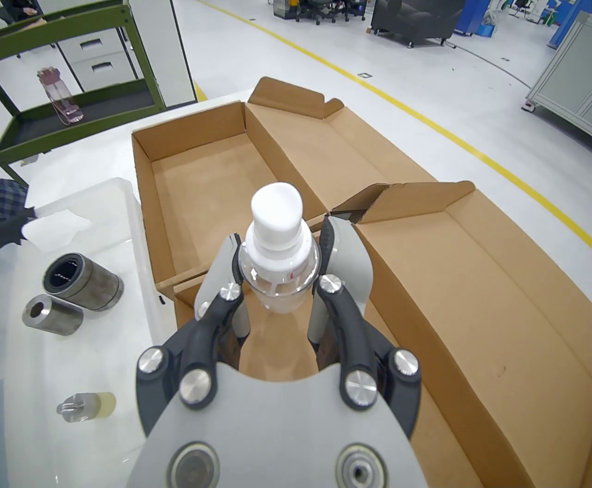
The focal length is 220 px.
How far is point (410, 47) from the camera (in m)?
2.759
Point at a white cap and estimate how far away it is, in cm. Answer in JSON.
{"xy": [278, 239], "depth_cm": 7.8}
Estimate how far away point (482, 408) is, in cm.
16.8
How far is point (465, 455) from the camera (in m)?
0.192
